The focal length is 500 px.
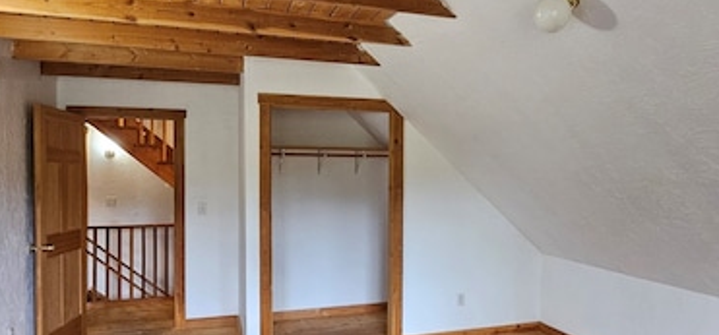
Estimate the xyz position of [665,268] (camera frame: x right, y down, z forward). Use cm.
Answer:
(190, 63, 303)

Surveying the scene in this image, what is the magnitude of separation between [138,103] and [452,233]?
290 centimetres

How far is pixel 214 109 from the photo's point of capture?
4.57m

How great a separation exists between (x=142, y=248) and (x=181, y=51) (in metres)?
3.63

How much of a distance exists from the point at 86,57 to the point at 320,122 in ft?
7.26

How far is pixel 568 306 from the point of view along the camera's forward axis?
4070mm

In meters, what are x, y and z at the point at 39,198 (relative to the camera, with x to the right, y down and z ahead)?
(-2.20, 0.22, 3.54)

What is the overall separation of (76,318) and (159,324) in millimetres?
705

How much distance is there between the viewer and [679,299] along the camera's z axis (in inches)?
123

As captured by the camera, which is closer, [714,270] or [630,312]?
[714,270]

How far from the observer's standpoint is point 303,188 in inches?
196

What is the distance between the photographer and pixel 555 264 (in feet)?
14.0

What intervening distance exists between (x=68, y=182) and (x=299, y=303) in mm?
2267

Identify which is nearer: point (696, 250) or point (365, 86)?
point (696, 250)

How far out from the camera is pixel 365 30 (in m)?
2.84

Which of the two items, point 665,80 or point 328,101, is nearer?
point 665,80

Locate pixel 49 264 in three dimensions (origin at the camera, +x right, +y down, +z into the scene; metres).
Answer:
(-2.22, 0.70, 3.67)

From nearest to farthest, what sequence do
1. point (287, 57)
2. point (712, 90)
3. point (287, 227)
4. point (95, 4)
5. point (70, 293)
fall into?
1. point (712, 90)
2. point (95, 4)
3. point (287, 57)
4. point (70, 293)
5. point (287, 227)

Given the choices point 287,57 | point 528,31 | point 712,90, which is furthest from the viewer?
point 287,57

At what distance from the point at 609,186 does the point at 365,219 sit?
2.80 meters

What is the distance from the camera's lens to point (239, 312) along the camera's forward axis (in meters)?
4.36

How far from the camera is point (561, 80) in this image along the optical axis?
2.22m

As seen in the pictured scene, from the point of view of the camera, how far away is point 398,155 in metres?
3.99
